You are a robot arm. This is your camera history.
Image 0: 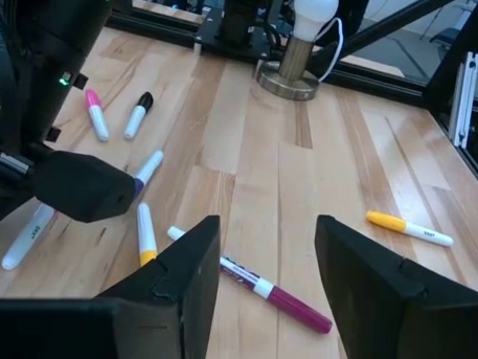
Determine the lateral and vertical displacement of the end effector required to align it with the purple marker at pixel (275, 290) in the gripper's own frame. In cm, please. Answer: right by 1.5; down by 10.3
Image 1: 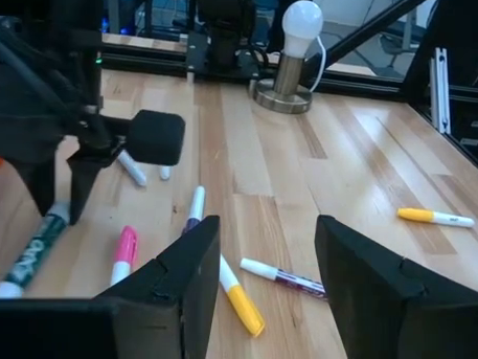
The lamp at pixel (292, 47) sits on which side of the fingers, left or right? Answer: right
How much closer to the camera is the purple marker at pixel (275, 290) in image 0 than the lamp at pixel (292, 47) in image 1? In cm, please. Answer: 26.3
